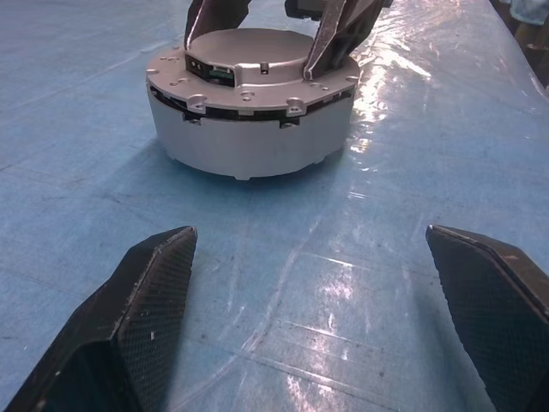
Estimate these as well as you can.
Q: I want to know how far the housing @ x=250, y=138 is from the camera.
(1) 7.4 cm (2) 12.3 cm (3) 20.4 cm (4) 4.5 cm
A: 2
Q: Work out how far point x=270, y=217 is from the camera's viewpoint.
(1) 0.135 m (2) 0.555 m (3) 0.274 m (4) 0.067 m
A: 1
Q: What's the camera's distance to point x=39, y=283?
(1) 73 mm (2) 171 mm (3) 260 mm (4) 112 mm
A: 4
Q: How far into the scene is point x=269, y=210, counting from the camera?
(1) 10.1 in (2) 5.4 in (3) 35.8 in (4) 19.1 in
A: 2
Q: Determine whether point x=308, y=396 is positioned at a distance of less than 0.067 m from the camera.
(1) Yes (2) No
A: 2
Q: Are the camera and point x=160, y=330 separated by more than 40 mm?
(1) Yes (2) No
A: 1
